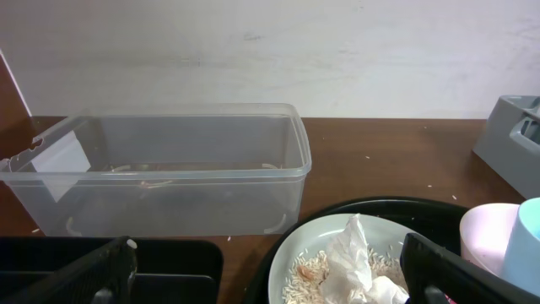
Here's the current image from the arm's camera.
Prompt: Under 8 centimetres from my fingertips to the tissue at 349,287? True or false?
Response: false

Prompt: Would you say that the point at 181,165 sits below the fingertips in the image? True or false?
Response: false

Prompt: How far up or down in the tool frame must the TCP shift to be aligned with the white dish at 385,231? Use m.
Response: down: 0.141 metres

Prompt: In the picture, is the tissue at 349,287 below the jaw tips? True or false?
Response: true

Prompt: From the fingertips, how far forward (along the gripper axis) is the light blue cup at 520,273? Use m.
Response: 0.088 metres

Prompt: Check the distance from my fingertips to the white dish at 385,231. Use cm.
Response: 25.1 centimetres

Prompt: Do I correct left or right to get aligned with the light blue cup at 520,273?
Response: right

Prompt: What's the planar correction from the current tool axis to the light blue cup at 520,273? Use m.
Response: right: 0.206 metres; down: 0.116 metres

